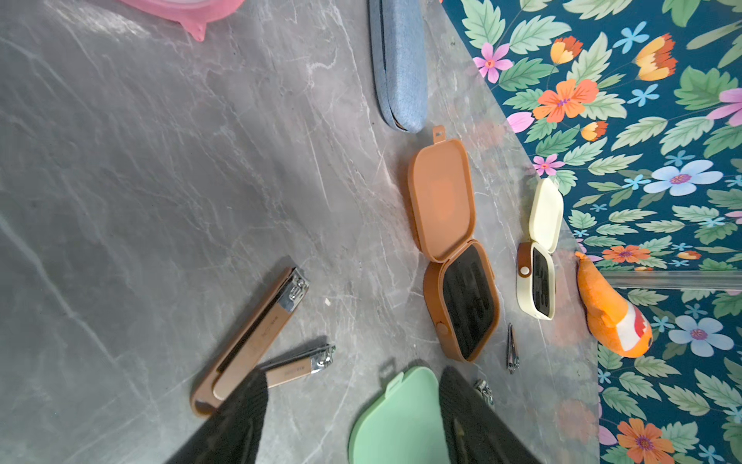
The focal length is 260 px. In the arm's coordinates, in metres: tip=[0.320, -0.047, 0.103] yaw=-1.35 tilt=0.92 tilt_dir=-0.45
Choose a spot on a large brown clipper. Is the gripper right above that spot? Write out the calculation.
Large brown clipper: at (251, 337)
Spot straight below the gripper: (275, 346)
Error right in the image ≈ -0.014 m
Error up in the image ≈ 0.006 m
Image right, in the arm's axes = (cos(yaw), sin(yaw)) = (cos(-1.35), sin(-1.35)) = (0.219, -0.976)
Image up, in the arm's axes = (-sin(yaw), cos(yaw)) = (0.976, 0.219)
Move = error right * image right + error up * image up = -0.014 * (0.219, -0.976) + 0.006 * (0.976, 0.219) = (0.003, 0.015) m
Target = tip + move = (0.320, -0.047) + (0.003, 0.015) = (0.323, -0.032) m
Length of the move = sqrt(0.003^2 + 0.015^2) = 0.015 m
Lined up (within 0.02 m)? 0.015 < 0.02, so yes
